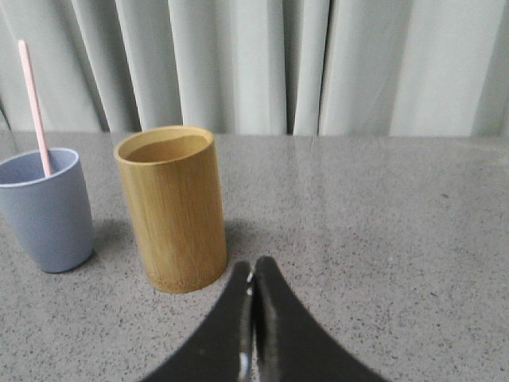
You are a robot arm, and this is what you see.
What's the cup at [167, 163]'s width?
Answer: 7.4 cm.
What is the true length of the cup at [167, 163], not its size in pixels?
Answer: 14.9 cm.
Compute the depth of the cup at [167, 163] in camera coordinates.
Answer: 29.0 cm.
